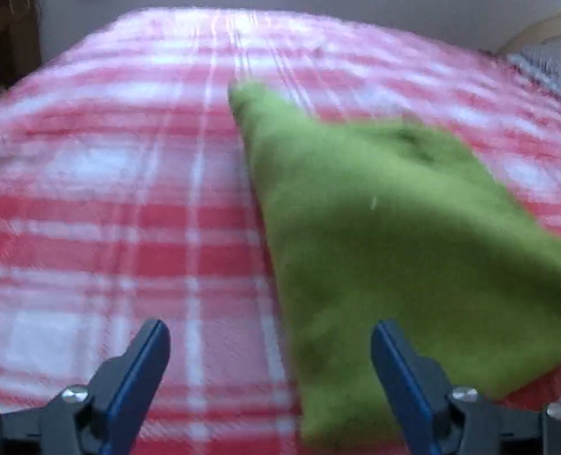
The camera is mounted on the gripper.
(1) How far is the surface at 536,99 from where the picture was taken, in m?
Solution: Close to 0.791 metres.
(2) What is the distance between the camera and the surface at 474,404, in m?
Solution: The surface at 474,404 sits about 0.069 metres away.
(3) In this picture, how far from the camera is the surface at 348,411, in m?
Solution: That's 0.124 metres.
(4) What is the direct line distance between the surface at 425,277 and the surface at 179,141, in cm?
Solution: approx 24.7 centimetres
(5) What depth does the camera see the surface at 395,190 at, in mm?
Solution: Roughly 176 millimetres from the viewpoint.
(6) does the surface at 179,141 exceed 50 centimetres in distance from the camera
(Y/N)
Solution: N
